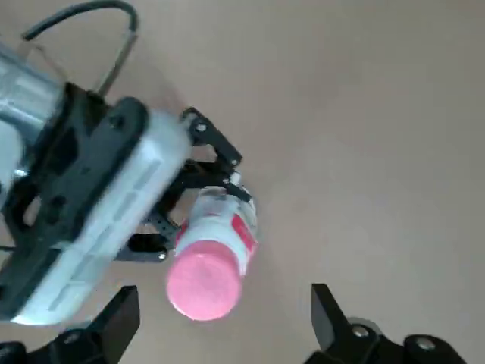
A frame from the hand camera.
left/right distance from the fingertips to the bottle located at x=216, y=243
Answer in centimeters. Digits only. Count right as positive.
-0.7
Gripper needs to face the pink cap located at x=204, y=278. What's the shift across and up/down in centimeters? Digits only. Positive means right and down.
[-1.1, -0.6]
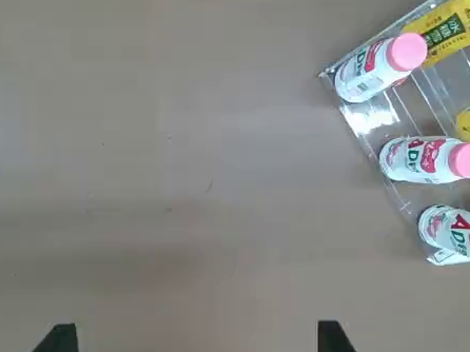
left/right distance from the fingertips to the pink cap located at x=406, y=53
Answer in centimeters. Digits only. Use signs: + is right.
20.4
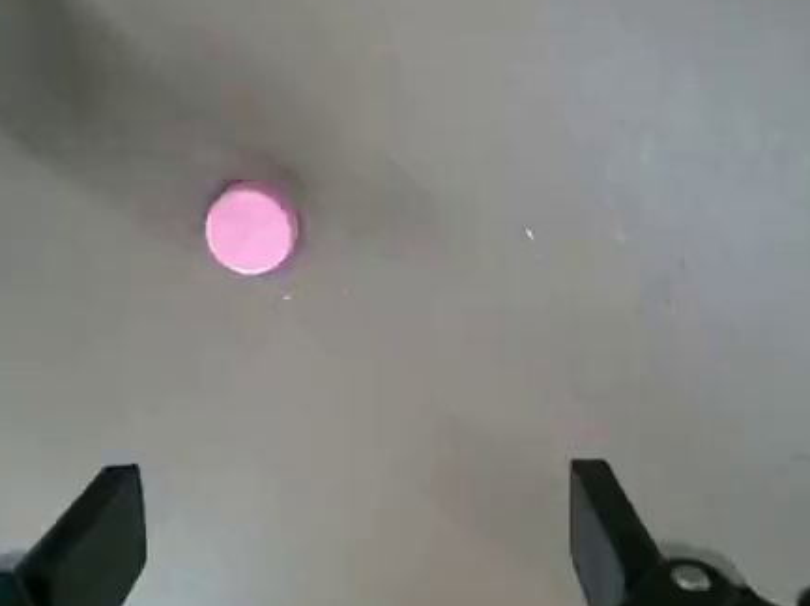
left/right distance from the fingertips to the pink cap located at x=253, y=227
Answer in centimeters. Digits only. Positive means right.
-5.8
